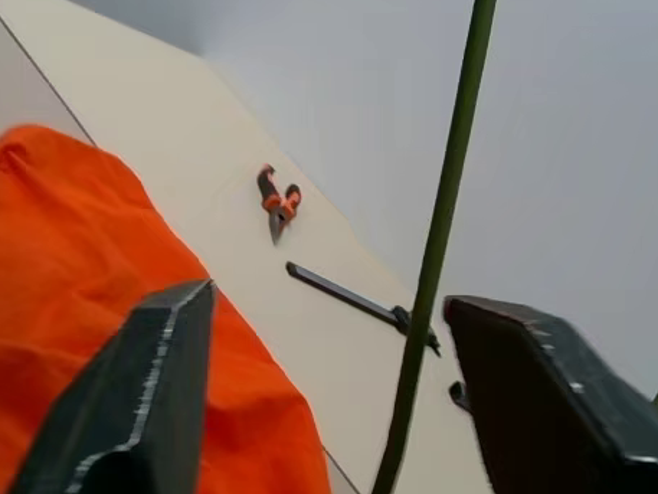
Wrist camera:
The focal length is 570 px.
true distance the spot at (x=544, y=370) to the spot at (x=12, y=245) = 25.7cm
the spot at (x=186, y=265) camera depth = 37.4cm
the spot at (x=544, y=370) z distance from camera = 7.3cm
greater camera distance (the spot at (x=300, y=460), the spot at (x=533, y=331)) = the spot at (x=300, y=460)
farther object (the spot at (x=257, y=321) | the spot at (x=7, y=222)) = the spot at (x=257, y=321)
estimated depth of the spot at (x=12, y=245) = 26.0cm
